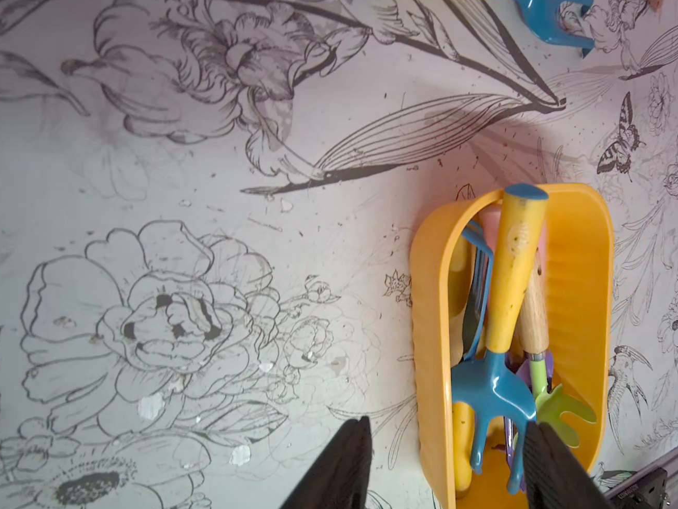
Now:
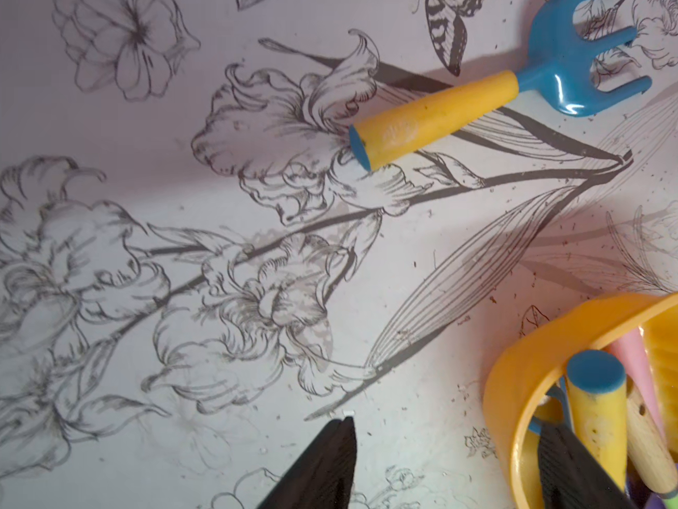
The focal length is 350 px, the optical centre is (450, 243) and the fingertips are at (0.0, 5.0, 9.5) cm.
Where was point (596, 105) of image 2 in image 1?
[555, 39]
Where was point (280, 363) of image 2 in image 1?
[232, 121]
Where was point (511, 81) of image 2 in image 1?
out of view
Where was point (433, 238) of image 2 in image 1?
[406, 81]
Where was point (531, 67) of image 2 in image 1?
out of view
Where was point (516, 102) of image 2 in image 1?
[499, 5]
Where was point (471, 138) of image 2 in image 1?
[458, 15]
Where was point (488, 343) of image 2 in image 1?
[427, 198]
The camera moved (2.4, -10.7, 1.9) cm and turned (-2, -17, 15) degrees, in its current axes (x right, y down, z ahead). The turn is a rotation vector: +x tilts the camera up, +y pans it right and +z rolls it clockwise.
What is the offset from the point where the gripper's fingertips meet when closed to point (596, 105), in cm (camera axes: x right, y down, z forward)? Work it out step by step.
In image 1: (555, 39)
Lens distortion: small
Corrected for the turn = (555, 39) rotated by (2, 17, -15) degrees = (615, -43)
Shift in y = -43 - 105 = -148 px
Pixels from centre = -43 - 243 = -286 px
Depth = (focal length * move down - pixels from centre * move ahead) / shift = (350 * (-10.7) - (-286) * 1.9) / (-148) = (-3745 - (-543.4)) / (-148) = -3201.6 / (-148) = 21.6 cm
Right of the camera ~ 9.1 cm
Down from the camera ~ -8.0 cm
From the fingertips = (right, down, depth) - fingertips = (9.1, -8.0, 21.6) - (0.0, 5.0, 9.5) = (9.1, -13.0, 12.1) cm
Between the fingers? no
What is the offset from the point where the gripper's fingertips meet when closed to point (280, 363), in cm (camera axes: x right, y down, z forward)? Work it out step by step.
In image 1: (232, 121)
Lens distortion: small, but non-square pixels can throw off triangulation
Depth ~ 19.6 cm
Right of the camera ~ -9.5 cm
Down from the camera ~ 6.3 cm
From the fingertips = (right, down, depth) - fingertips = (-9.5, 6.3, 19.6) - (0.0, 5.0, 9.5) = (-9.5, 1.3, 10.1) cm
Between the fingers? no
